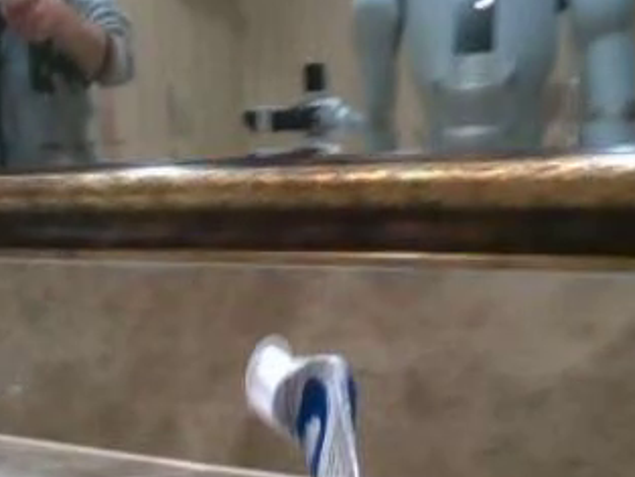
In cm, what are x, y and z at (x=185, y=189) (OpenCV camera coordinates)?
(-10.0, -2.6, 50.5)

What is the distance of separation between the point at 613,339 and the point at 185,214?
0.313 metres

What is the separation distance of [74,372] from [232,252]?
171mm

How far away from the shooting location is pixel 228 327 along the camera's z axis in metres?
0.509

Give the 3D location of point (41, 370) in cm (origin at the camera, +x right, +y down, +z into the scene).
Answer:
(-24.2, 8.7, 57.2)

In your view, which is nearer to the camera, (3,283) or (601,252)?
(601,252)

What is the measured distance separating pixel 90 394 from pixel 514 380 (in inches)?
13.74

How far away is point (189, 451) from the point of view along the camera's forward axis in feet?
1.729

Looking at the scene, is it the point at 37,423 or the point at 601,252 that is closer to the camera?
the point at 601,252

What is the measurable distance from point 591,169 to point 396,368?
0.162 m

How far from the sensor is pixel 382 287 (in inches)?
18.37

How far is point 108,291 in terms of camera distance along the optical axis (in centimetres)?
54.4

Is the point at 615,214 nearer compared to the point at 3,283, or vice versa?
the point at 615,214

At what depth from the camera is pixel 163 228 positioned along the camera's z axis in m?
0.524

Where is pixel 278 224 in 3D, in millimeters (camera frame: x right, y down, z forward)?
(-28, -7, 485)

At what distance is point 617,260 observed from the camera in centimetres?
41.8

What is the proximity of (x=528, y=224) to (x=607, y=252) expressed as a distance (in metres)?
0.051

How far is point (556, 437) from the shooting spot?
0.433 metres

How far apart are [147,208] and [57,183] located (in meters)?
0.085

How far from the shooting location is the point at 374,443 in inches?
18.69

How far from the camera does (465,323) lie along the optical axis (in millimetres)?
449
